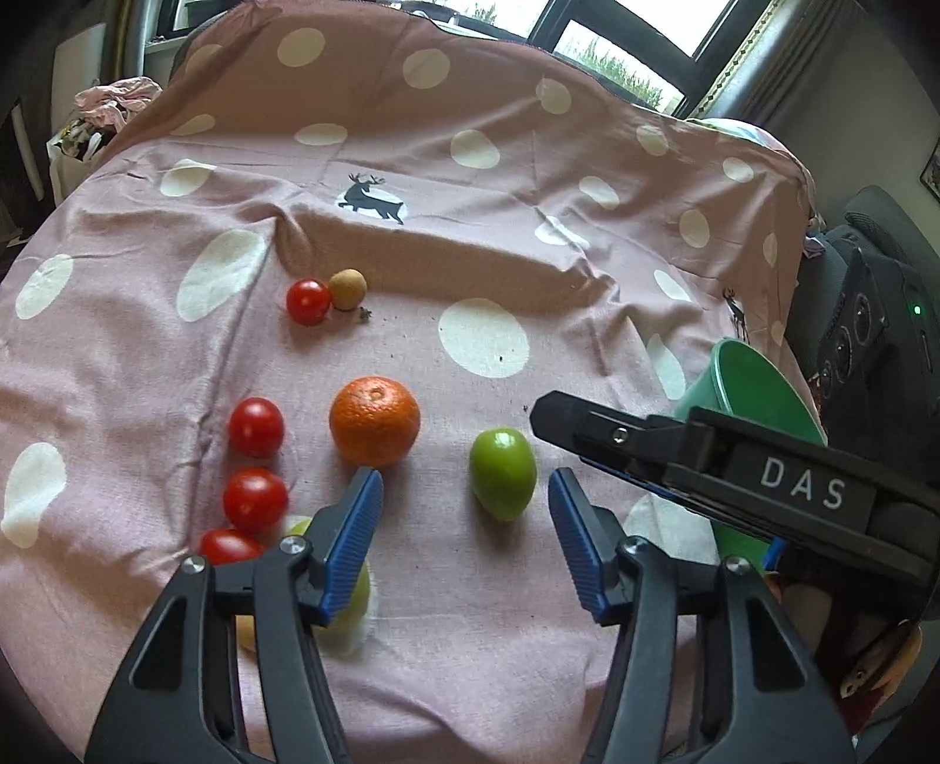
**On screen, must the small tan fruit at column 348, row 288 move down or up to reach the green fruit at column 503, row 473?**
Down

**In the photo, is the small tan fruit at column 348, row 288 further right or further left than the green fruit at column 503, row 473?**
Left

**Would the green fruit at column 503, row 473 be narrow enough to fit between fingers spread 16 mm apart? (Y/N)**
N

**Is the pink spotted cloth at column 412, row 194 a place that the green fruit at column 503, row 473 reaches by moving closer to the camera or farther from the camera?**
Farther

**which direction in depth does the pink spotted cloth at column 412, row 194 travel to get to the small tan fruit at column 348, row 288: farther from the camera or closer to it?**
Closer

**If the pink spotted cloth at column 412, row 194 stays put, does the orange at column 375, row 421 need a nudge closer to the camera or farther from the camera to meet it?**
Farther

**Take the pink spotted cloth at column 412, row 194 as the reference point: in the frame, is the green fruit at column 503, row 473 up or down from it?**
Down

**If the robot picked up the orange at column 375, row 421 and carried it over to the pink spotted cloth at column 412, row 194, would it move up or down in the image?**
Up

